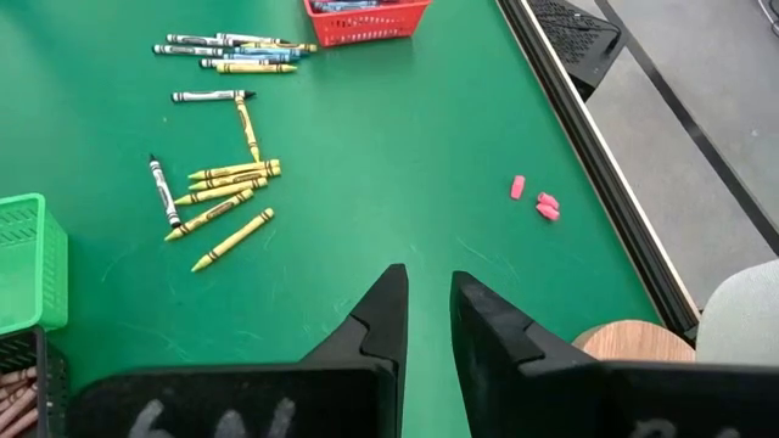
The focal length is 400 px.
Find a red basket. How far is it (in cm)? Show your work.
Location: (391, 20)
Edges: (313, 23), (418, 23)
Span in pixels = 418 - 313 = 105 px
True span ≈ 13.5 cm
Distance = focal length * true span / span in pixels = 400 * 13.5 / 105 = 51.4 cm
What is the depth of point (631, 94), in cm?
178.1
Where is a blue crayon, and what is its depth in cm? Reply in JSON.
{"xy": [247, 50], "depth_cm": 48.3}
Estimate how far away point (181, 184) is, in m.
0.402
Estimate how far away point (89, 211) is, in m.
0.379
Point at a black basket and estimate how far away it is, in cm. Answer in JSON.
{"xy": [28, 352], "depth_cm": 29.9}
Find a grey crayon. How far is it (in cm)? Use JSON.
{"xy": [161, 49], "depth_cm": 47.1}
